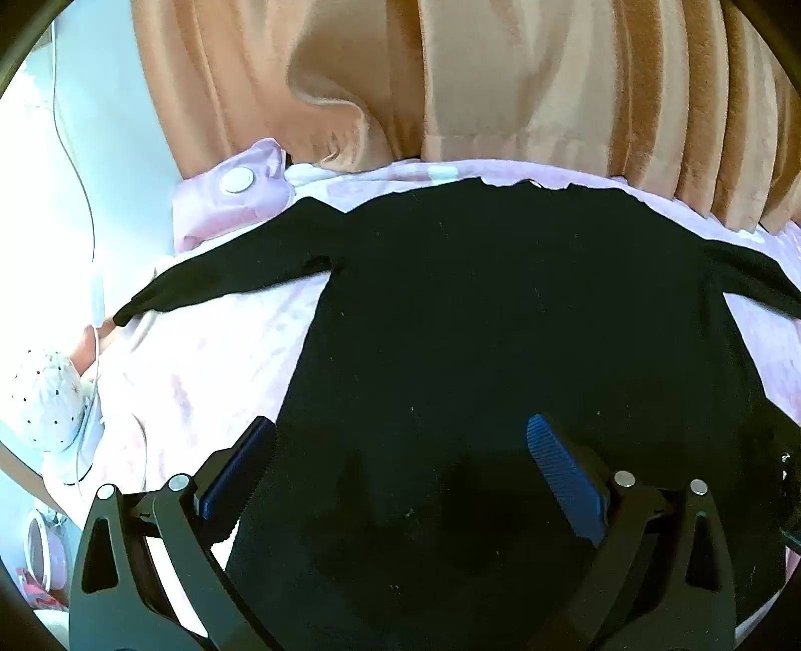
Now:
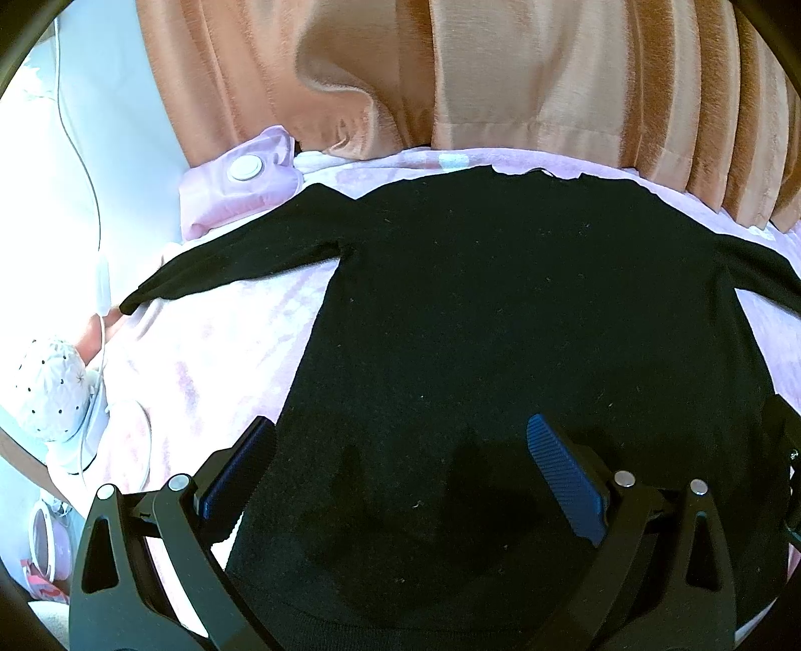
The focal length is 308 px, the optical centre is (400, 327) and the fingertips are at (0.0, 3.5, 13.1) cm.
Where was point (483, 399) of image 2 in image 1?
[476, 408]
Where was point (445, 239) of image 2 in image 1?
[434, 253]
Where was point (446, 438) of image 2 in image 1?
[440, 445]
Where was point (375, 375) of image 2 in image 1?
[367, 387]
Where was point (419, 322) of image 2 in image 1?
[409, 336]
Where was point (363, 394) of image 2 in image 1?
[357, 405]
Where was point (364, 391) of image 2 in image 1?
[357, 402]
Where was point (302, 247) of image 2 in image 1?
[294, 260]
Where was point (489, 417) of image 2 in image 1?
[481, 425]
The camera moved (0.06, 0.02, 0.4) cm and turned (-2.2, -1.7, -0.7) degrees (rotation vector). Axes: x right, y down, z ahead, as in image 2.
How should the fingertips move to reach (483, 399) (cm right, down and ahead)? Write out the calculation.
Match in image 1: (476, 408)
Lens distortion: small
Corrected for the turn = (476, 408) rotated by (2.2, 1.7, 0.7) degrees = (484, 397)
Shift in y = 397 - 399 = -2 px, too small to triangulate
Depth ≈ 16.8 cm
Right of the camera ≈ 4.8 cm
Down from the camera ≈ 4.1 cm
From the fingertips = (right, down, depth) - fingertips = (4.8, 4.1, 16.8) - (0.0, 3.5, 13.1) = (4.8, 0.6, 3.7) cm
Would closing now pinch that exact spot? no
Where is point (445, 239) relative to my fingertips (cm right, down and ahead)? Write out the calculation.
Match in image 1: (434, 253)
Lens distortion: small
Corrected for the turn = (434, 253) rotated by (2.2, 1.7, 0.7) degrees = (445, 241)
Shift in y = 241 - 239 = 2 px, too small to triangulate
Depth ≈ 27.6 cm
Right of the camera ≈ 4.2 cm
Down from the camera ≈ -8.2 cm
From the fingertips = (right, down, depth) - fingertips = (4.2, -8.2, 27.6) - (0.0, 3.5, 13.1) = (4.2, -11.7, 14.5) cm
Would closing now pinch that exact spot? no
